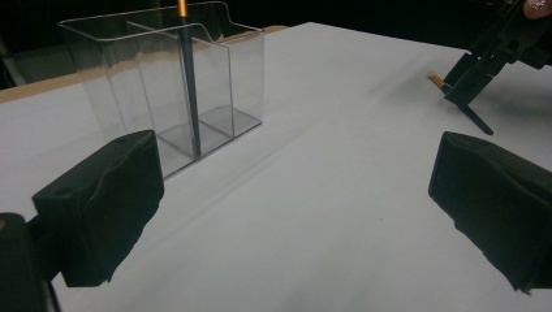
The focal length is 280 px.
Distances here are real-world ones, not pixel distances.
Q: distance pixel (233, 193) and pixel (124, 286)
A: 8 cm
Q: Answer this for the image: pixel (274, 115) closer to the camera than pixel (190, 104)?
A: no
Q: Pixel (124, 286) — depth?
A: 14 cm
